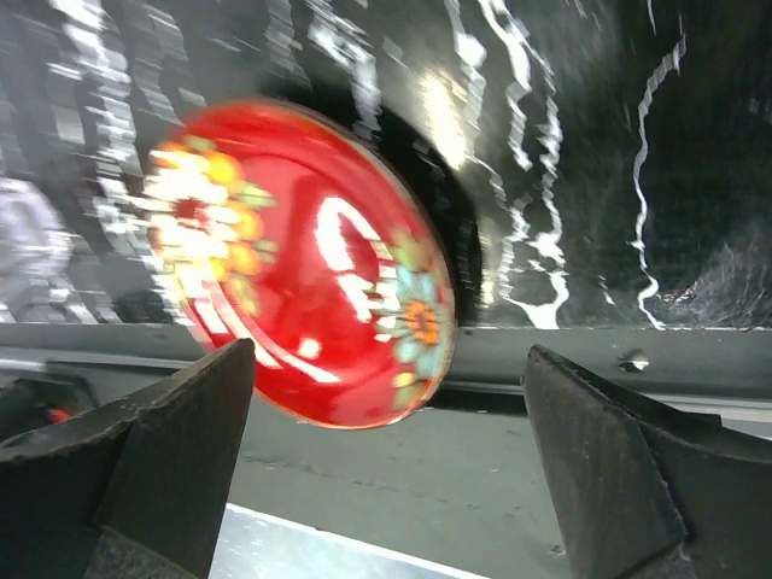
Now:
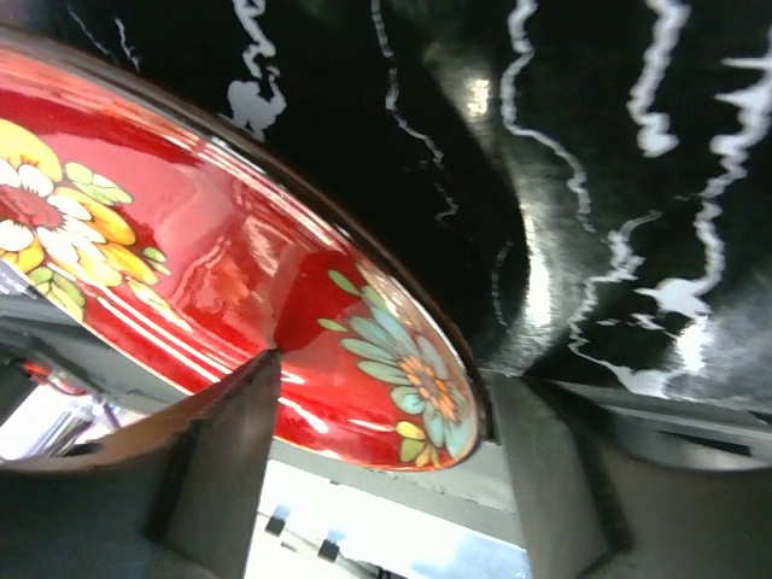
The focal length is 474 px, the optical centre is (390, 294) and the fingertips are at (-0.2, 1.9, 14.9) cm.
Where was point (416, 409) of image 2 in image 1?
[409, 358]
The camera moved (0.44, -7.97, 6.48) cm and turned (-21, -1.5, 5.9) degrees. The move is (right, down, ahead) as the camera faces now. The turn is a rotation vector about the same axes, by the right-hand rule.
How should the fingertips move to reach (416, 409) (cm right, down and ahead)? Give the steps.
Same point in image 1: (409, 358)
Lens distortion: small
With the camera's turn undone = (409, 358) rotated by (21, 1.5, -5.9) degrees = (420, 179)
Parallax in y = 179 - 409 = -230 px
Pixels from centre = 179 - 294 = -115 px
Depth = (focal length × move down - pixels from centre × move ahead) / parallax = (474 × (-7.97) - (-115) × 6.48) / (-230) = (-3777.78 - (-745.2)) / (-230) = -3032.58 / (-230) = 13.2 cm
Right of the camera = (x - centre x) × depth / focal length = (416 - 390) × 13.2 / 474 = 0.7 cm
Down from the camera = (y - centre y) × depth / focal length = (409 - 294) × 13.2 / 474 = 3.2 cm
From the fingertips = (right, down, depth) - fingertips = (0.7, 3.2, 13.2) - (-0.2, 1.9, 14.9) = (0.9, 1.3, -1.7) cm
If I closed now, would that point be between the fingertips? yes
